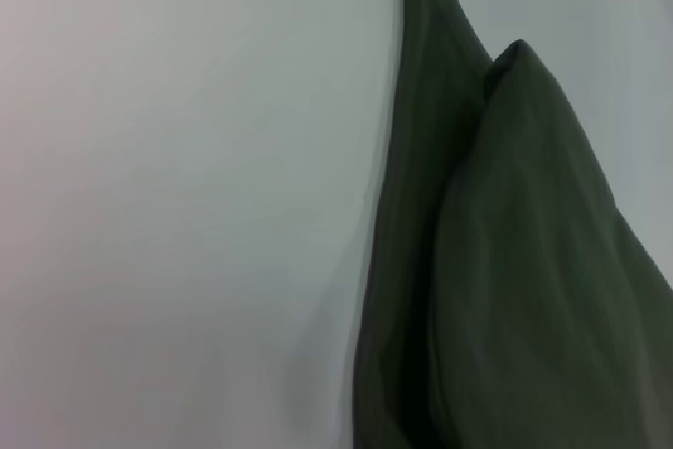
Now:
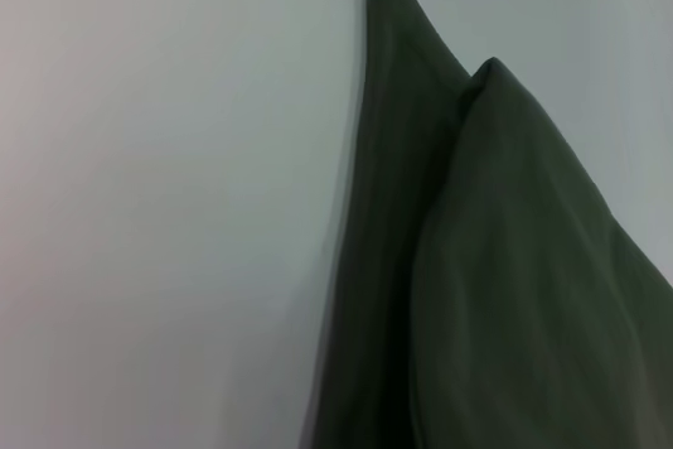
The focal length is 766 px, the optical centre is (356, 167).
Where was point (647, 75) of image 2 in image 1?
[643, 89]
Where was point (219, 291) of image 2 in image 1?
[277, 225]
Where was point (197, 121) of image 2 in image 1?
[260, 67]
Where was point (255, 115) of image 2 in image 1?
[308, 69]
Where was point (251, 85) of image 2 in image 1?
[305, 41]
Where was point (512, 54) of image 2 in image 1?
hidden
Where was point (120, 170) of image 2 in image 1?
[196, 100]
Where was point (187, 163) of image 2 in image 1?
[251, 103]
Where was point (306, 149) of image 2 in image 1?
[351, 108]
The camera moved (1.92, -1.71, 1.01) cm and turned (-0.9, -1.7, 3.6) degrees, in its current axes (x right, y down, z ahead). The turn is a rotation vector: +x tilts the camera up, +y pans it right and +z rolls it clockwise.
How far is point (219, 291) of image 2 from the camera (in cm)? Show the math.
In image 1: (277, 225)
Lens distortion: small
Corrected for the turn = (277, 225) rotated by (0.9, 1.7, -3.6) degrees = (303, 217)
Parallax in x = 303 - 219 = 84 px
Pixels from centre = 303 - 356 = -53 px
Depth = (focal length · move right - pixels from centre · move ahead) / parallax = (766 · 1.92 - (-53) · 1.01) / 84 = (1470.72 - (-53.53)) / 84 = 1524.25 / 84 = 18.1 cm
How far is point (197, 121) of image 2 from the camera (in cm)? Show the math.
In image 1: (260, 67)
Lens distortion: small
Corrected for the turn = (260, 67) rotated by (0.9, 1.7, -3.6) degrees = (276, 61)
Parallax in x = 276 - 197 = 79 px
Pixels from centre = 276 - 356 = -80 px
Depth = (focal length · move right - pixels from centre · move ahead) / parallax = (766 · 1.92 - (-80) · 1.01) / 79 = (1470.72 - (-80.8)) / 79 = 1551.52 / 79 = 19.6 cm
